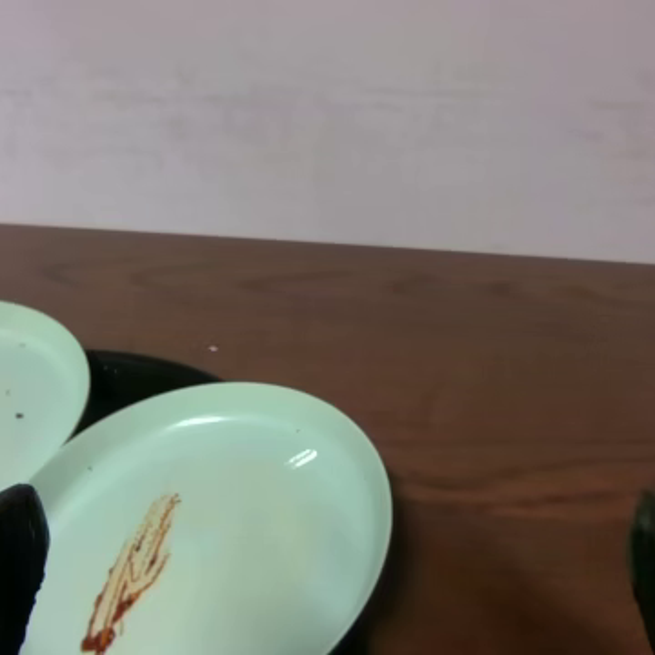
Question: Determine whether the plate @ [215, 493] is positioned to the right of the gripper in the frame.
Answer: no

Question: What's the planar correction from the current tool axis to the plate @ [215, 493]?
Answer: 59 millimeters to the left and 131 millimeters down

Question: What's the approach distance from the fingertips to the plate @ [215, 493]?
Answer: 165 millimeters

